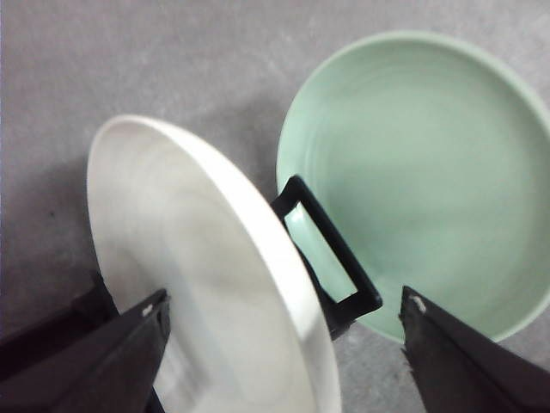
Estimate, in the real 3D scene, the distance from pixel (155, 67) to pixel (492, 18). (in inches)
17.3 inches
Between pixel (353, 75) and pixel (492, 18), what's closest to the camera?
pixel (353, 75)
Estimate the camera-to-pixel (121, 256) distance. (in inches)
10.0 inches
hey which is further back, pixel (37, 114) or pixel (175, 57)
pixel (175, 57)
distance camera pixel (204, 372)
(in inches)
9.5 inches
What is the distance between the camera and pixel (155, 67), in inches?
15.0 inches
